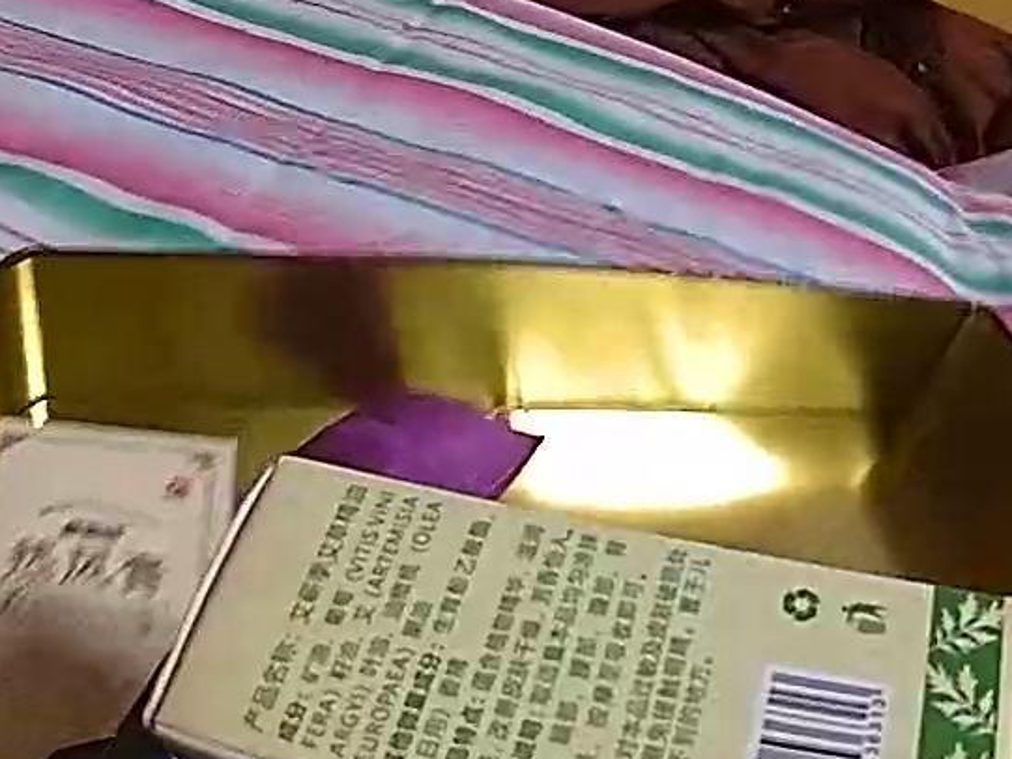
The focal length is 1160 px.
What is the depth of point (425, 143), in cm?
39.7
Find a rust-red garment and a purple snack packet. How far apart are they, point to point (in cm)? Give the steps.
Rust-red garment: pixel (870, 57), depth ~ 69.9 cm
Purple snack packet: pixel (414, 436), depth ~ 25.0 cm
Difference in the image plane ~ 28.6 cm
Depth difference = 69.9 - 25.0 = 44.9 cm
Straight-line distance = sqrt(difference in the image plane**2 + depth difference**2) = sqrt(28.6**2 + 44.9**2) = 53.2 cm
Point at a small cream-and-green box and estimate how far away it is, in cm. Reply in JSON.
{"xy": [569, 724], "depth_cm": 8.8}
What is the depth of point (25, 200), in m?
0.320
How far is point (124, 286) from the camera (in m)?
0.252
